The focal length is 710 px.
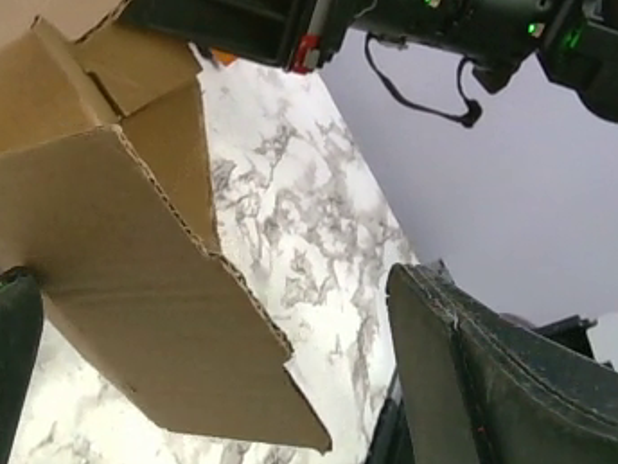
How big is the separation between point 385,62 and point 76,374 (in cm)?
57.1

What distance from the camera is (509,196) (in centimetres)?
77.8

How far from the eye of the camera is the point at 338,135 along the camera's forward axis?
71.1 centimetres

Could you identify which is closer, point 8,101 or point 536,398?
point 536,398

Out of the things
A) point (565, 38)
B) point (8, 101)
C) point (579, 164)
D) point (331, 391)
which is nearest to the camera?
point (8, 101)

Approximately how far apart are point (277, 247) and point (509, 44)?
207 mm

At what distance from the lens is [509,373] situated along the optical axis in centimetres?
9.0

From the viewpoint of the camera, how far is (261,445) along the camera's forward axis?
0.37 metres

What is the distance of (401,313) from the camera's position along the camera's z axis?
141mm

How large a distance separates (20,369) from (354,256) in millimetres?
487

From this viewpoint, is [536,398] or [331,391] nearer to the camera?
[536,398]

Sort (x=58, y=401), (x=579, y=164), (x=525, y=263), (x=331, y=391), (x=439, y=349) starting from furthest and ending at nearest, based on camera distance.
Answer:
(x=525, y=263) > (x=579, y=164) > (x=331, y=391) > (x=58, y=401) > (x=439, y=349)

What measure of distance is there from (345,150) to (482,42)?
36.6 centimetres

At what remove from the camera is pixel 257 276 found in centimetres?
43.9

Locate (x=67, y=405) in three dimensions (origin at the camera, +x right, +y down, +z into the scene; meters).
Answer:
(-0.091, 0.066, 0.262)

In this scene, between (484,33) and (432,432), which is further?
(484,33)

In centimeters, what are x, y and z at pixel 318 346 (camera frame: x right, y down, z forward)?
(0.6, 7.6, 47.8)

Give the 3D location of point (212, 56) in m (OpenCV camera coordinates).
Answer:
(-0.072, -0.130, 0.513)

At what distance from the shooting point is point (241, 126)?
510 millimetres

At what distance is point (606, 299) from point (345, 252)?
0.34 meters

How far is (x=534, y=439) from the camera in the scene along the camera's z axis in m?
0.08

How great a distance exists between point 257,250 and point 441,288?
0.33 metres

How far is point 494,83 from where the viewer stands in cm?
38.1
